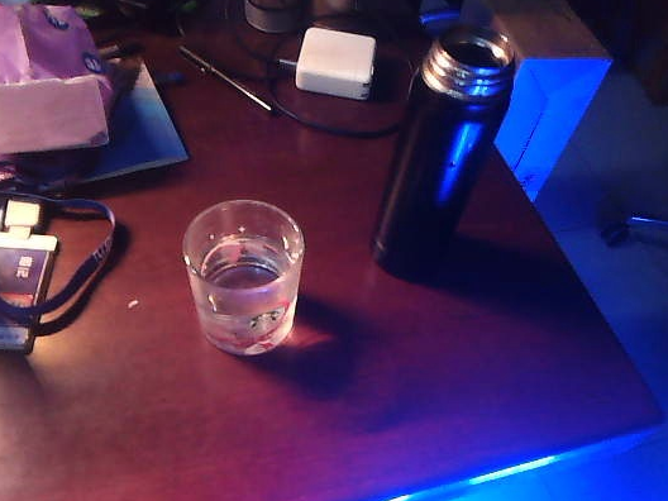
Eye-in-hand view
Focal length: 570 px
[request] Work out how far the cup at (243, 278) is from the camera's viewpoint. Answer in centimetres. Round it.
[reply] The depth is 43 cm.
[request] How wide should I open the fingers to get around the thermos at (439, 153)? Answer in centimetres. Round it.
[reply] Just about 6 cm.
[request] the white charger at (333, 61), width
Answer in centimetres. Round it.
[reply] Best guess: 8 cm.
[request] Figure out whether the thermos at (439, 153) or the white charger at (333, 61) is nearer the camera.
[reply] The thermos, by the look of it.
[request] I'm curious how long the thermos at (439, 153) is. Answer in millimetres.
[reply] 200 mm or so.
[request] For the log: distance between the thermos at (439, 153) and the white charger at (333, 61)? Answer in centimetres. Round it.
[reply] They're about 27 cm apart.
